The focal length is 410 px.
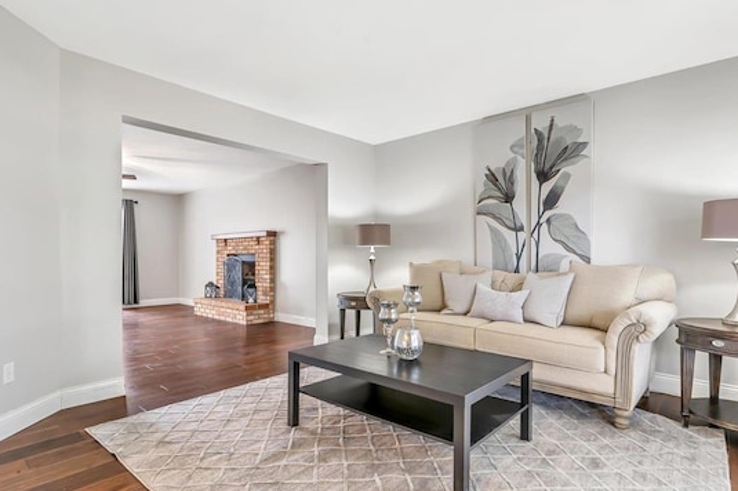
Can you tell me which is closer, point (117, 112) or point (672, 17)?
point (672, 17)

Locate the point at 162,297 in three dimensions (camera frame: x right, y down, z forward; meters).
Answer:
(-4.35, 1.10, 8.75)

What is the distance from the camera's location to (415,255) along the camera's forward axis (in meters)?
4.84

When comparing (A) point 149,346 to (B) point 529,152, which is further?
(A) point 149,346

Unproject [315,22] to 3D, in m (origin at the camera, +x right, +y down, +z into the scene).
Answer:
(-0.32, -1.35, 2.51)

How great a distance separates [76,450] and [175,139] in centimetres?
360

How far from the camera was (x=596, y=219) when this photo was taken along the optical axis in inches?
136

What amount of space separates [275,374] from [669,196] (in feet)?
11.6

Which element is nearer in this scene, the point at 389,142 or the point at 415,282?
the point at 415,282

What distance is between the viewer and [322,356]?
2425 mm

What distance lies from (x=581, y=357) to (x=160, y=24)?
333cm

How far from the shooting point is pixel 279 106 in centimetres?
394

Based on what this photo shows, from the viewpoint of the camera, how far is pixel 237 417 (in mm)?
2676

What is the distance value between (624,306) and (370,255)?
276 cm

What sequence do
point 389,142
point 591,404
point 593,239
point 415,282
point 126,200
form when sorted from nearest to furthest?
point 591,404 → point 593,239 → point 415,282 → point 389,142 → point 126,200

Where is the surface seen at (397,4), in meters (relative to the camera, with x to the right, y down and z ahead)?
(0.17, -1.35, 2.33)

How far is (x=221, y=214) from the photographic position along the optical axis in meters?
7.88

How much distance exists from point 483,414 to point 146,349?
3962 mm

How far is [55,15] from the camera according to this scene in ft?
8.25

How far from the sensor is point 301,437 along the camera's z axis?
2.36 m

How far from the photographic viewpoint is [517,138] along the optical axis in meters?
3.93

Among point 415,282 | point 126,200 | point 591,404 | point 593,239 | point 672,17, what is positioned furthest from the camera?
point 126,200

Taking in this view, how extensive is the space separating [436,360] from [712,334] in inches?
63.3
